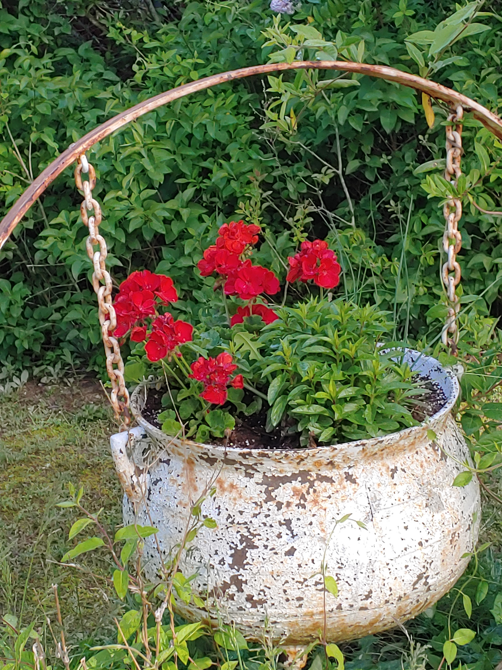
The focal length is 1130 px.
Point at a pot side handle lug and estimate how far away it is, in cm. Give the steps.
Position in the image: (127, 464)
Edges: (124, 431), (135, 502)
Size in pixels = √((135 − 124)² + (502 − 431)²) = 72 px
Real size ≈ 9.4 cm
Distance = focal length × real size / size in pixels = 1130 × 9.4 / 72 = 147.5 cm
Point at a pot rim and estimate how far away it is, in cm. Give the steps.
Position in the image: (313, 452)
Edges: (138, 425), (449, 411)
Size in pixels = √((449 − 138)² + (425 − 411)²) = 311 px
Real size ≈ 39.6 cm
Distance = focal length × real size / size in pixels = 1130 × 39.6 / 311 = 143.9 cm
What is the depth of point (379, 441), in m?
1.401
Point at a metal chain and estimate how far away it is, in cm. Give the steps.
Position in the image: (103, 290)
Edges: (83, 153), (125, 429)
Size in pixels = √((125 − 83)² + (429 − 153)²) = 279 px
Real size ≈ 34.5 cm
Distance = focal length × real size / size in pixels = 1130 × 34.5 / 279 = 139.7 cm
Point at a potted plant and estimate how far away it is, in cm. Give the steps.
Position in the image: (293, 449)
Edges: (145, 271), (399, 619)
Size in pixels = √((399 − 145)² + (619 − 271)²) = 431 px
Real size ≈ 55.5 cm
Distance = focal length × real size / size in pixels = 1130 × 55.5 / 431 = 145.5 cm
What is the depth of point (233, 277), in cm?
154.0
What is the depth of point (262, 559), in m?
1.397
